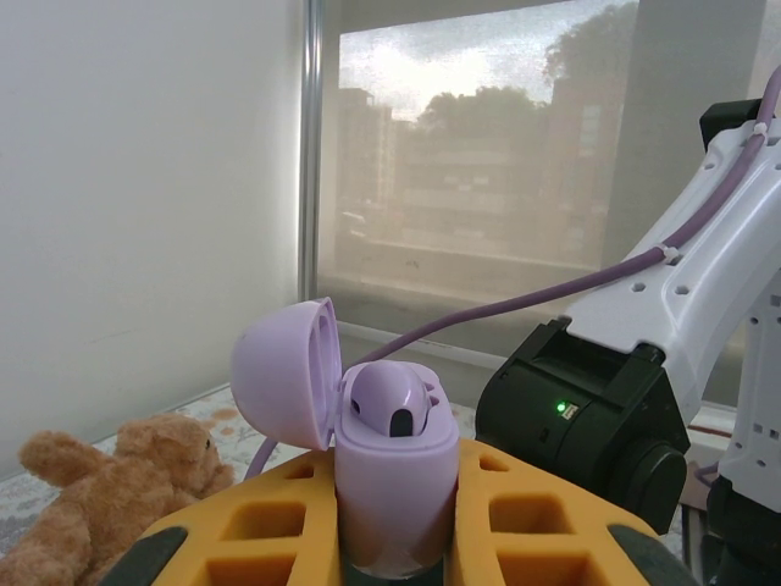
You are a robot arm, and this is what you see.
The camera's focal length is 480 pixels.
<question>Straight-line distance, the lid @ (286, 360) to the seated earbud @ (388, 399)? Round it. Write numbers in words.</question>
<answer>Two centimetres.</answer>
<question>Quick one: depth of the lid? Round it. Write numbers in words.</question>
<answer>Eight centimetres.</answer>
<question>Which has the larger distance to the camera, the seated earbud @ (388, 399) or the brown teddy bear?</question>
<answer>The brown teddy bear.</answer>
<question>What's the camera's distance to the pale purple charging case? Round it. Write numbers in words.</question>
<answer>Eight centimetres.</answer>
